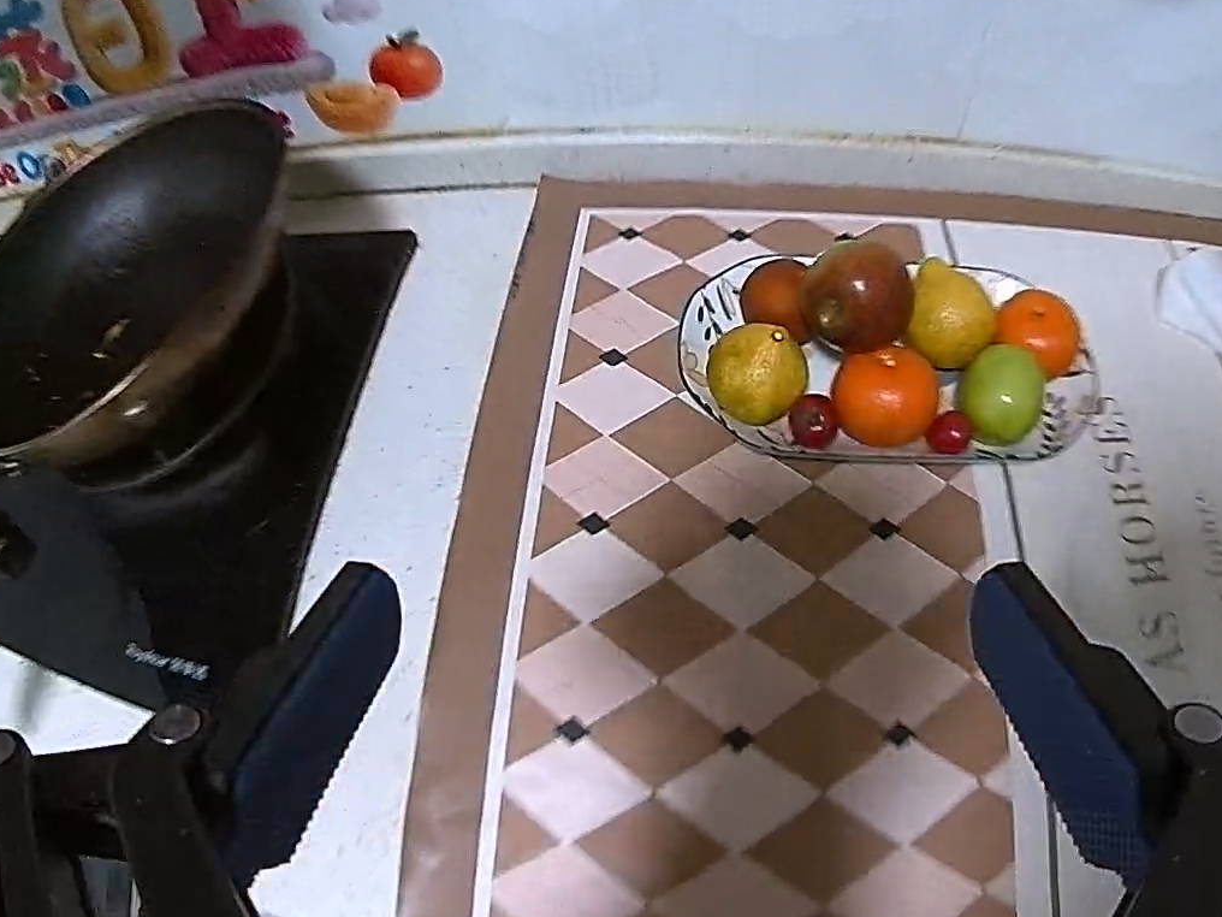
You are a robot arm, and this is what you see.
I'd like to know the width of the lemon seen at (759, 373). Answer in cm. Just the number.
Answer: 5.7
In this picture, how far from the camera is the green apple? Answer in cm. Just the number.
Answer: 40.0
